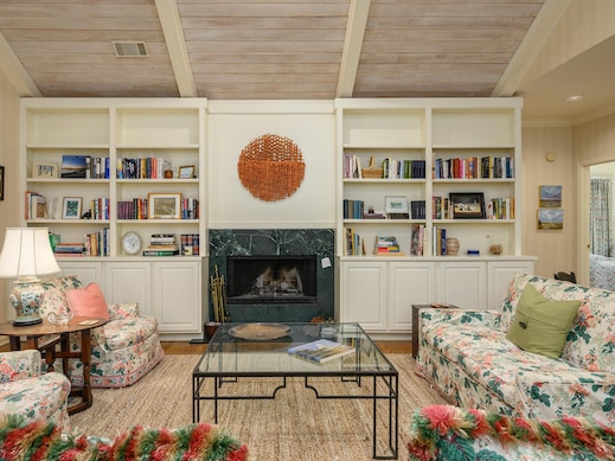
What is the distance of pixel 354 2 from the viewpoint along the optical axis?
3.65m

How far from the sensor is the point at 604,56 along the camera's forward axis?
146 inches

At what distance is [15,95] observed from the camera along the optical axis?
430 centimetres

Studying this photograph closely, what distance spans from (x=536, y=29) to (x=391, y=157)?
1749mm

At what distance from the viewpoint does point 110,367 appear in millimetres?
3094

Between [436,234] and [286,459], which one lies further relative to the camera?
[436,234]

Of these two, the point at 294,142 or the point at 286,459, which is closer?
the point at 286,459

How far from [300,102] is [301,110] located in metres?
0.09

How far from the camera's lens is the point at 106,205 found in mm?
4514

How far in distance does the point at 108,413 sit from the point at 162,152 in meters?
2.90

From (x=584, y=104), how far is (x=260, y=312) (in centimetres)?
440

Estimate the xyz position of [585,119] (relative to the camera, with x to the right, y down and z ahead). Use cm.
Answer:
(349, -141, 571)

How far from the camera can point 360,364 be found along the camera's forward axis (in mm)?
2455

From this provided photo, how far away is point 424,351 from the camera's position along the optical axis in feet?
11.3

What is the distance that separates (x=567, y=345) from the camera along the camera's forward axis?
2.65 meters

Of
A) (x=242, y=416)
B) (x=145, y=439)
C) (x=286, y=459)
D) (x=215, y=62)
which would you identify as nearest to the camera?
(x=145, y=439)

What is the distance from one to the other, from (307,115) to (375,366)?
3156mm

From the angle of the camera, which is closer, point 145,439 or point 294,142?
point 145,439

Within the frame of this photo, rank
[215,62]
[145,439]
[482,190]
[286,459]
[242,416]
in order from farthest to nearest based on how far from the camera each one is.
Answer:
[482,190]
[215,62]
[242,416]
[286,459]
[145,439]

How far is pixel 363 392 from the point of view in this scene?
3.04 meters

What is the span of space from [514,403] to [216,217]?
345cm

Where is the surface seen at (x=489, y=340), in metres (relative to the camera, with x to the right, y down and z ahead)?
(1.19, 0.72, 2.93)

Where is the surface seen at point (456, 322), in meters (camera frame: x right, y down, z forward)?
(1.14, 0.71, 3.44)
